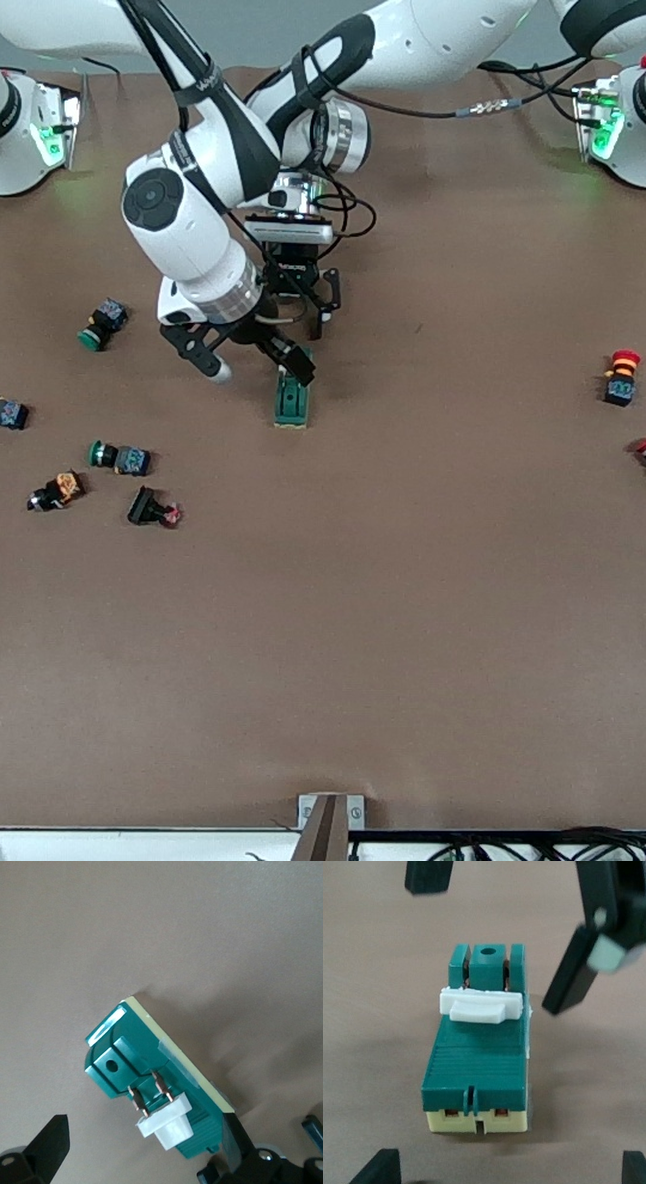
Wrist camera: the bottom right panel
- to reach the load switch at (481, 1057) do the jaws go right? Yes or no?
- no
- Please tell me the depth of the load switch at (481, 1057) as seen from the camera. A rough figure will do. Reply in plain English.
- I'd estimate 17 centimetres.
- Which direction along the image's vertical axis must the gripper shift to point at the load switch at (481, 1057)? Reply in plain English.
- Move the hand up.
